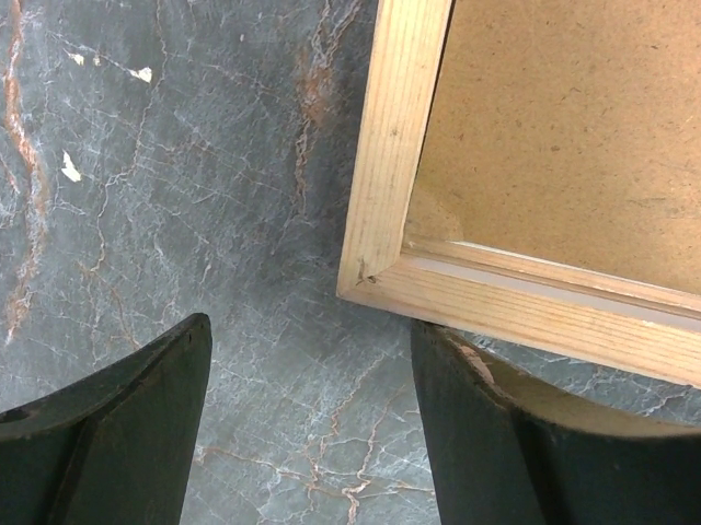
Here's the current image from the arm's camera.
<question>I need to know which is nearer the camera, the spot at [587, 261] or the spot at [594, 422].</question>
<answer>The spot at [594, 422].</answer>
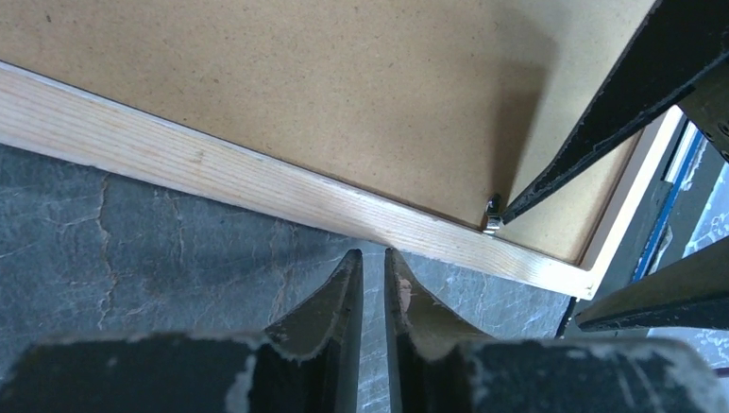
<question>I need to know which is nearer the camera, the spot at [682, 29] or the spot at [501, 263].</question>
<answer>The spot at [682, 29].</answer>
